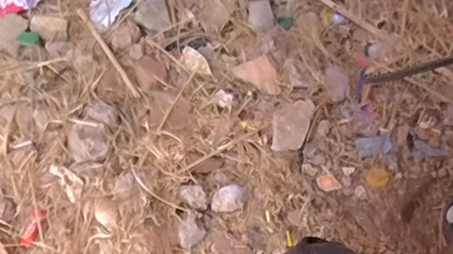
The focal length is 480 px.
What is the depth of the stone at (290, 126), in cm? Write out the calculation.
Endpoints: (298, 100), (281, 153)
True span ≈ 9.8 cm
Span in the image = √((298 - 281)² + (153 - 100)²) = 56 px
Distance = focal length × true span / span in the image = 480 × 9.8 / 56 = 84.0 cm
